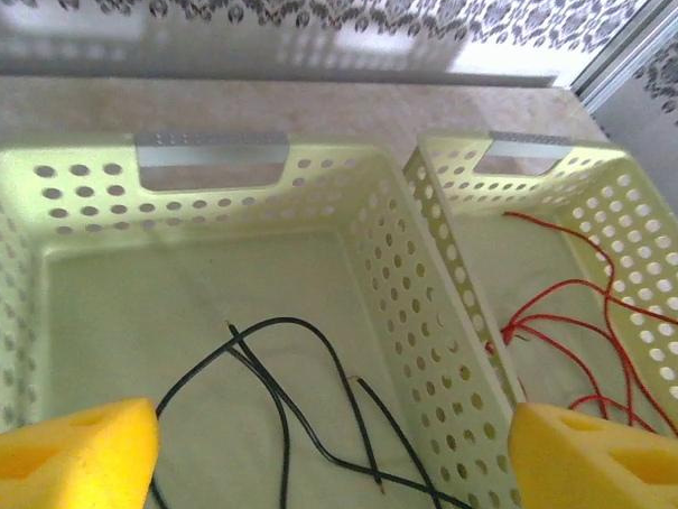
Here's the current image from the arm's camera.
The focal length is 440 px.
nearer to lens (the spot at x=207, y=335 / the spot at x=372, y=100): the spot at x=207, y=335
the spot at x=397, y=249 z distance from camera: 26.6 cm
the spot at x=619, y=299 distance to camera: 35.8 cm
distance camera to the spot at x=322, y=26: 39.6 cm
